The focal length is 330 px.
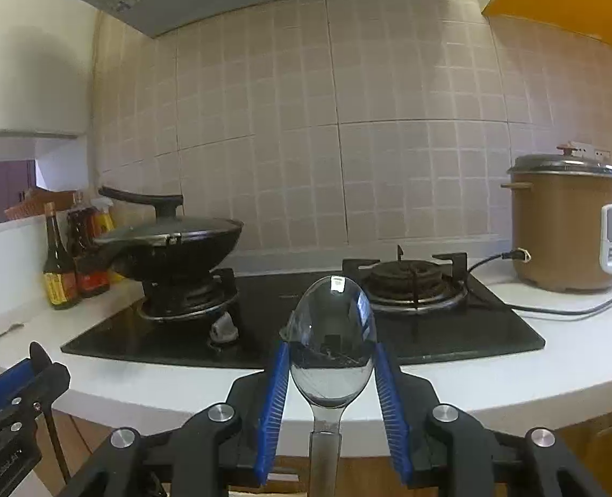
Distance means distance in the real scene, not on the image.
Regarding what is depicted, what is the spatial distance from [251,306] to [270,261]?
0.959 feet

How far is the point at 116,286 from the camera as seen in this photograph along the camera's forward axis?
87.2 cm

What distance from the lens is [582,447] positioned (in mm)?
249

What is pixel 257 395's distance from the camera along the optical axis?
0.290 ft

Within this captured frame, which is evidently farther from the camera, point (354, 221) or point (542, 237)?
point (354, 221)

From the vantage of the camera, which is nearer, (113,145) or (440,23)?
(440,23)

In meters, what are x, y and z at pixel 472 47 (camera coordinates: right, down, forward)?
(0.430, -0.556, 0.690)

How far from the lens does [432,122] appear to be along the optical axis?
0.753m

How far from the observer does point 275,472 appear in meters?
0.298

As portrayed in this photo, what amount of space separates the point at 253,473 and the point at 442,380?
0.954 feet

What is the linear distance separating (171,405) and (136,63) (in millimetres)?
1018

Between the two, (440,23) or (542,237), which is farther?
(440,23)

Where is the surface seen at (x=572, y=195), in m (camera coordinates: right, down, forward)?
(0.443, -0.099, 0.420)

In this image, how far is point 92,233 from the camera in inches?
32.64

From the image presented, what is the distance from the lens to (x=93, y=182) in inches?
36.68

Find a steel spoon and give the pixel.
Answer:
(333, 341)

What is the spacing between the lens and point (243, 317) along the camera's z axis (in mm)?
530

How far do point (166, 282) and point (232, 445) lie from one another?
55.0 centimetres
